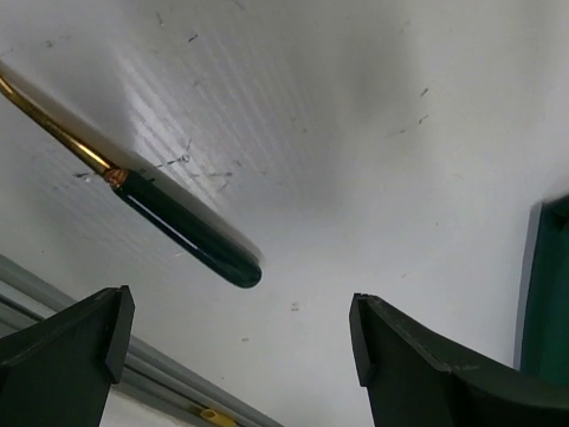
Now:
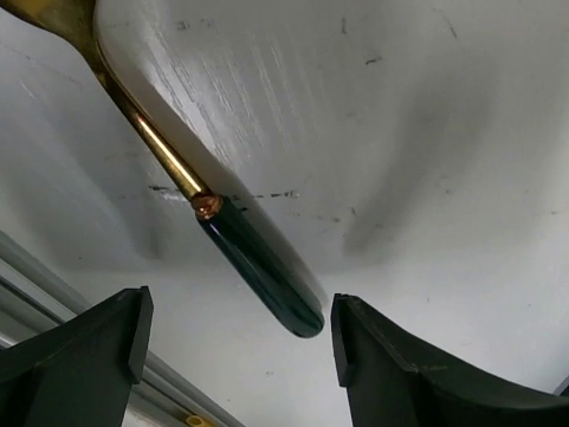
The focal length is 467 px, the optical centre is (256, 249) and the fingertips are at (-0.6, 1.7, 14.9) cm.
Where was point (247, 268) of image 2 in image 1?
[171, 228]
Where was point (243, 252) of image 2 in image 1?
[161, 214]
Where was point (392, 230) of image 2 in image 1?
[277, 175]
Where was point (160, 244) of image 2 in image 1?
[101, 224]
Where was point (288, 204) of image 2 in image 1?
[184, 167]
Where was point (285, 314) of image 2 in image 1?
[220, 266]
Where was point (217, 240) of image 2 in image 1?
[138, 209]
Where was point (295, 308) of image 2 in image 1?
[226, 259]
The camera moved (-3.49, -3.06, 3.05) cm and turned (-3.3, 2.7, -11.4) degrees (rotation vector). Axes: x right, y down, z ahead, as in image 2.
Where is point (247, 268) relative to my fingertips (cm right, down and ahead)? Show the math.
Same point in image 1: (171, 228)
Lens distortion: small
Corrected for the turn = (171, 228) rotated by (3.3, -2.7, 11.4) degrees = (156, 182)
Shift in x = 156 − 247 = -91 px
Pixels from centre = 156 − 256 = -100 px
Depth = (focal length × move right − pixels from centre × move ahead) / shift = (467 × (-3.49) − (-100) × 3.05) / (-91) = (-1629.83 − (-305)) / (-91) = -1324.83 / (-91) = 14.6 cm
Right of the camera = (x − centre x) × depth / focal length = (247 − 256) × 14.6 / 467 = -0.3 cm
Down from the camera = (y − centre y) × depth / focal length = (268 − 249) × 14.6 / 467 = 0.6 cm
Offset = (right, down, depth) − fingertips = (-0.3, 0.6, 14.6) − (-0.6, 1.7, 14.9) = (0.3, -1.1, -0.3) cm
Is that point where the fingertips would close? maybe
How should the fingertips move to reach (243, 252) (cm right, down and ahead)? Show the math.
Same point in image 1: (161, 214)
Lens distortion: small
Corrected for the turn = (161, 214) rotated by (3.3, -2.7, 11.4) degrees = (149, 166)
Shift in x = 149 − 243 = -94 px
Pixels from centre = 149 − 256 = -107 px
Depth = (focal length × move right − pixels from centre × move ahead) / shift = (467 × (-3.49) − (-107) × 3.05) / (-94) = (-1629.83 − (-326.35)) / (-94) = -1303.48 / (-94) = 13.9 cm
Right of the camera = (x − centre x) × depth / focal length = (243 − 256) × 13.9 / 467 = -0.4 cm
Down from the camera = (y − centre y) × depth / focal length = (252 − 249) × 13.9 / 467 = 0.1 cm
Offset = (right, down, depth) − fingertips = (-0.4, 0.1, 13.9) − (-0.6, 1.7, 14.9) = (0.2, -1.6, -1.0) cm
Is that point where the fingertips would close? no
